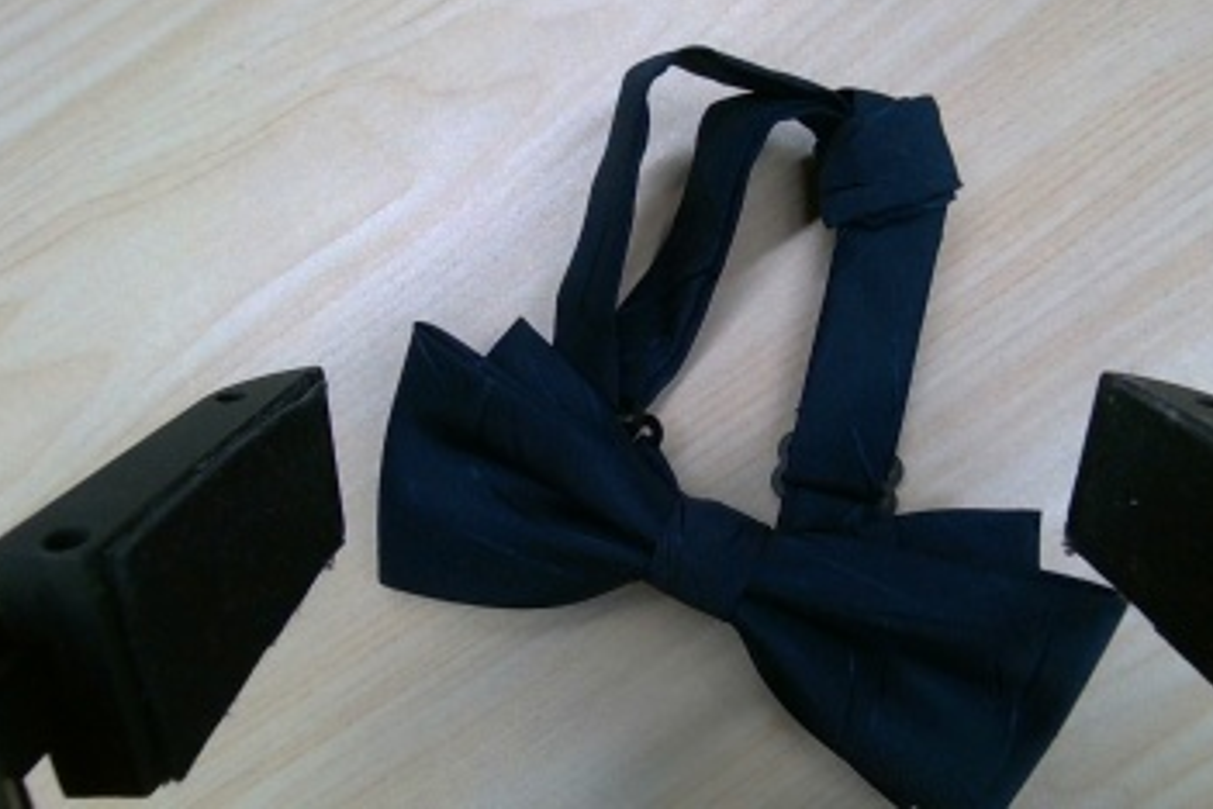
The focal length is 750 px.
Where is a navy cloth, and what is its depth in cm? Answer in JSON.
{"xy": [924, 644], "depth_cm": 10.7}
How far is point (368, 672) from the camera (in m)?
0.14
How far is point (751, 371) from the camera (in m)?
0.14
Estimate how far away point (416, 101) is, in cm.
15.3
